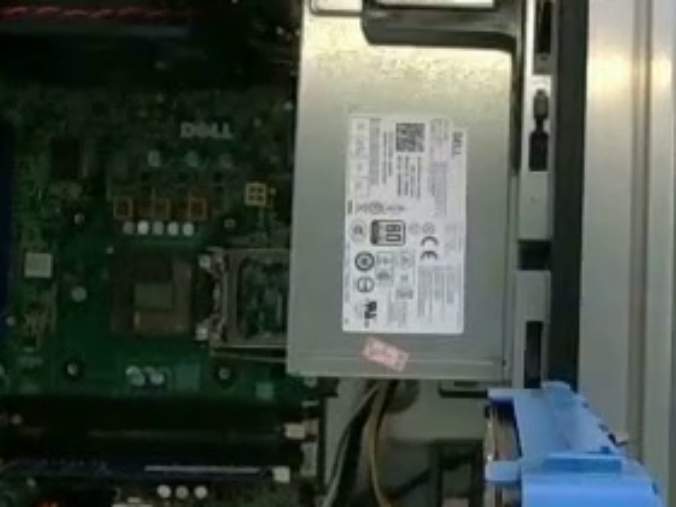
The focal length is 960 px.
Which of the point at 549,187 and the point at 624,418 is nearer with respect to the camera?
the point at 549,187

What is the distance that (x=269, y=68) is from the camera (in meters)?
0.434

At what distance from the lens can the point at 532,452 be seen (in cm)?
15.0

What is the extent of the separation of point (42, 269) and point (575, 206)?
29.4cm

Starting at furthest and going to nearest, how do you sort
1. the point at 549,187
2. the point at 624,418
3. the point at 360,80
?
the point at 624,418, the point at 360,80, the point at 549,187

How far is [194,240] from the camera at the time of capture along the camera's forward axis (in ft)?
1.628

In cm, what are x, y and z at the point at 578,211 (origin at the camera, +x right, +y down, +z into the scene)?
(8.2, -1.5, 31.9)

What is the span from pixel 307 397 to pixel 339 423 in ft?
0.072

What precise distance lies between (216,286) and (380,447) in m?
0.115

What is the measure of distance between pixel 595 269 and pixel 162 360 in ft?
0.731

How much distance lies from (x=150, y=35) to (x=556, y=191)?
154 millimetres

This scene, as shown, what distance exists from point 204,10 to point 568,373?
0.617 feet

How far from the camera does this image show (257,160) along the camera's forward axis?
0.494 m

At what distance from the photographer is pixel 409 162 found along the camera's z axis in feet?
1.121

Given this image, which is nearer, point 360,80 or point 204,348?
point 360,80

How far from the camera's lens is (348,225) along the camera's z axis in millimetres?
344

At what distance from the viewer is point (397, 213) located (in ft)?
1.120

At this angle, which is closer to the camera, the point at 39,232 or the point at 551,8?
the point at 551,8

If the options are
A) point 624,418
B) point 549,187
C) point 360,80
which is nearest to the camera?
point 549,187

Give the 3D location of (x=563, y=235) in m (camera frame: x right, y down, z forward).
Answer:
(0.077, -0.006, 0.320)

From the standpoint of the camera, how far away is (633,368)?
48.2 cm

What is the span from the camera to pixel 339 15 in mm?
347

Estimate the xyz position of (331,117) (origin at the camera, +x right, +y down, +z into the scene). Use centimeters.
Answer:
(-0.1, -4.8, 34.7)
